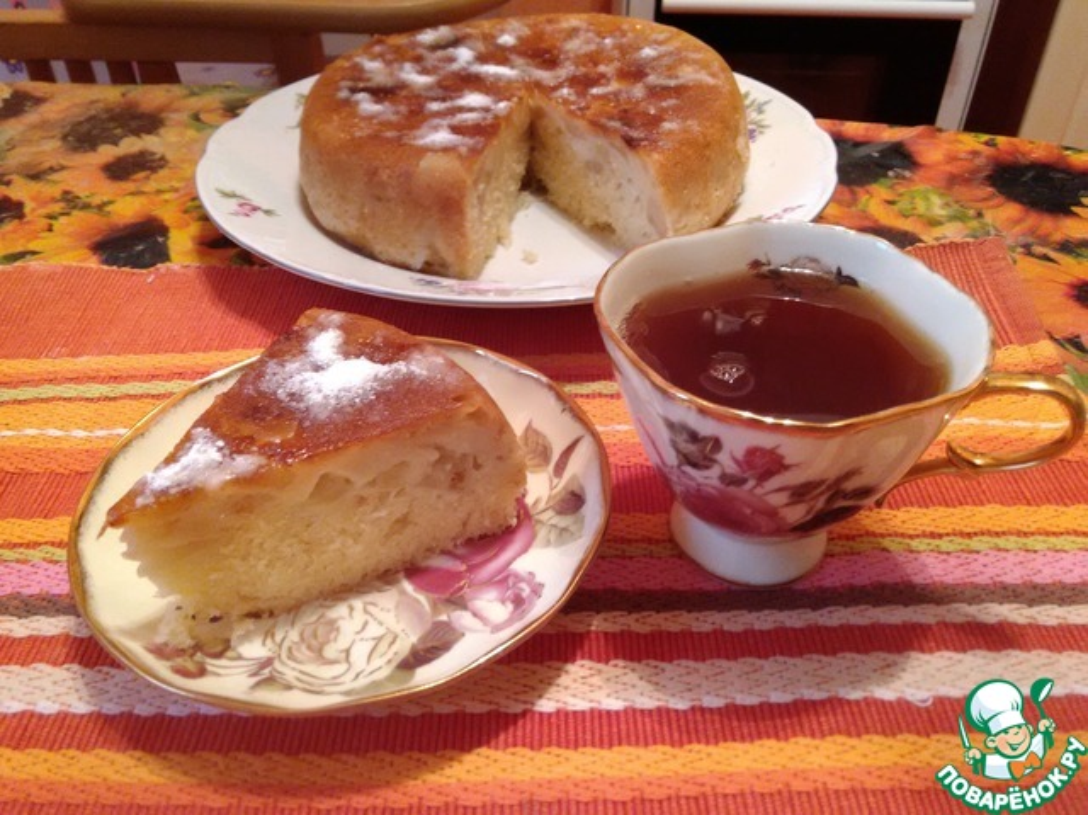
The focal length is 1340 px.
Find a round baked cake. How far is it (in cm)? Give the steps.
Pixel: (517, 126)
Endpoints: (300, 153), (745, 119)
Size in pixels = sqrt((745 - 300)**2 + (153 - 119)**2) = 446 px
Physical size ~ 18.6 cm
Distance = focal length * physical size / size in pixels = 1340 * 18.6 / 446 = 55.9 cm
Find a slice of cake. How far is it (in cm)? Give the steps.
Pixel: (325, 470)
Endpoints: (128, 548), (495, 405)
Size in pixels = sqrt((495 - 128)**2 + (548 - 405)**2) = 394 px
Physical size ~ 11.3 cm
Distance = focal length * physical size / size in pixels = 1340 * 11.3 / 394 = 38.4 cm
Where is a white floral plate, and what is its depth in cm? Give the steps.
Pixel: (539, 230)
Endpoints: (208, 215), (830, 194)
Size in pixels = sqrt((830 - 208)**2 + (215 - 194)**2) = 622 px
Physical size ~ 25.3 cm
Distance = focal length * physical size / size in pixels = 1340 * 25.3 / 622 = 54.5 cm
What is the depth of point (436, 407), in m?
0.386
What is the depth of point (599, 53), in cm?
61.0
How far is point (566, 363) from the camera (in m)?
0.475
